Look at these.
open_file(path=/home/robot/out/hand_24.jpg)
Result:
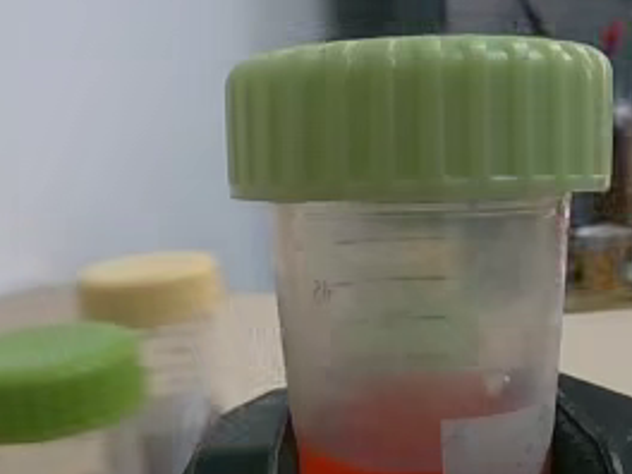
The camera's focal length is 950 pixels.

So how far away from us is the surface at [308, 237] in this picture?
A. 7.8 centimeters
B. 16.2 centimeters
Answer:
A
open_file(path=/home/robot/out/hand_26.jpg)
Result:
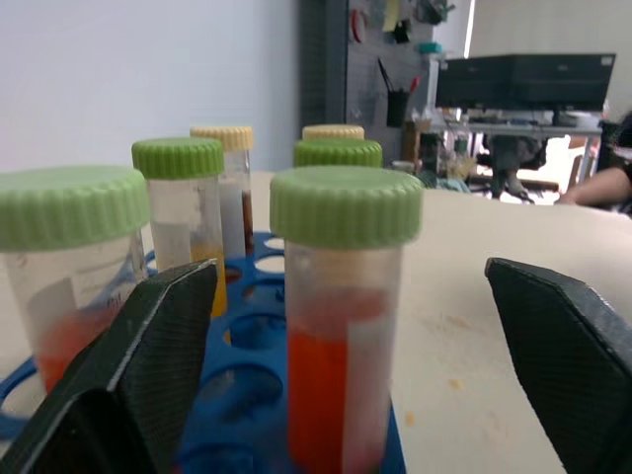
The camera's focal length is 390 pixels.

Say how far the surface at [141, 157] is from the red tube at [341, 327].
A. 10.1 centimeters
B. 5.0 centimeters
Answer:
A
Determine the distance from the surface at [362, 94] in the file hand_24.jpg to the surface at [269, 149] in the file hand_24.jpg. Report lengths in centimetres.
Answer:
0.9 centimeters.
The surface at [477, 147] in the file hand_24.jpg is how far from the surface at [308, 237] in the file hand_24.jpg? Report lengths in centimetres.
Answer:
1.6 centimeters.
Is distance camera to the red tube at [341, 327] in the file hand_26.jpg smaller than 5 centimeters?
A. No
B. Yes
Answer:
A
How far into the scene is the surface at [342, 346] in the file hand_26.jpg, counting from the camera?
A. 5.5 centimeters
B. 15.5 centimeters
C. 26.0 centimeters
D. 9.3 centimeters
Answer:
D
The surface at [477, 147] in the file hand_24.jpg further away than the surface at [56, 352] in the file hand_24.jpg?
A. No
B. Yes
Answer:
A
